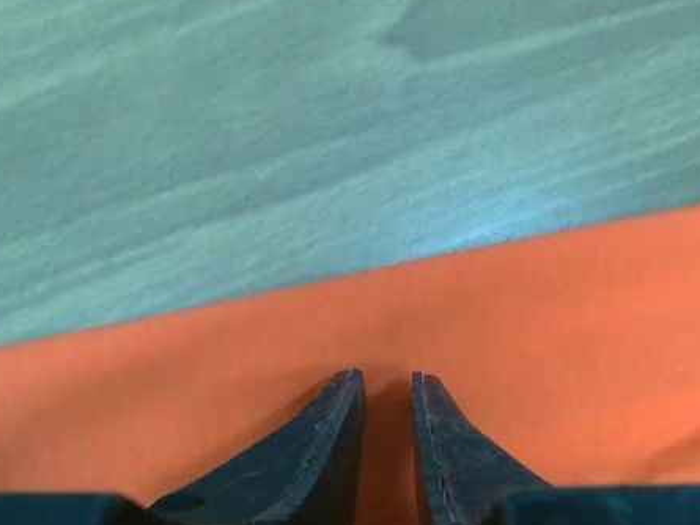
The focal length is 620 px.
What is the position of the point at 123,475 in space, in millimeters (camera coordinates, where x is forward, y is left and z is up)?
(139, 51, -48)

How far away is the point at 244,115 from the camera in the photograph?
0.531 feet

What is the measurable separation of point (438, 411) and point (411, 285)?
0.165 ft

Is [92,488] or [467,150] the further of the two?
[467,150]

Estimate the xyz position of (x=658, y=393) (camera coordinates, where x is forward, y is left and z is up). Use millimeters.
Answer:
(155, -83, -35)

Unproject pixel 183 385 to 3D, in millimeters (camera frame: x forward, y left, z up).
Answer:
(145, 38, -29)

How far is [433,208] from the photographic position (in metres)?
0.163

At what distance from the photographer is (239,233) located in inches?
6.15

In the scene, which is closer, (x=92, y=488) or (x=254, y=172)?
(x=92, y=488)

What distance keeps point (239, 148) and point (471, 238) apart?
2.50 inches

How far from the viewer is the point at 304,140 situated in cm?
16.3

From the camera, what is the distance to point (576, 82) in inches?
6.89

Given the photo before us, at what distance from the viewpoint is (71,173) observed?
0.154m

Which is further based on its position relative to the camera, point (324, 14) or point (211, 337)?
point (324, 14)

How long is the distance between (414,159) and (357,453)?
78mm

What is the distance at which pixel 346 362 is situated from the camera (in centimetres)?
15.0

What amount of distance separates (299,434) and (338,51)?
0.108 metres

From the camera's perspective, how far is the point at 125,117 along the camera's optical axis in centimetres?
15.8

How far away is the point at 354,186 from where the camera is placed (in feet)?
0.531

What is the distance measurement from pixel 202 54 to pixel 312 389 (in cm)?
8.9

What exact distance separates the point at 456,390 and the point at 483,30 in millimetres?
100
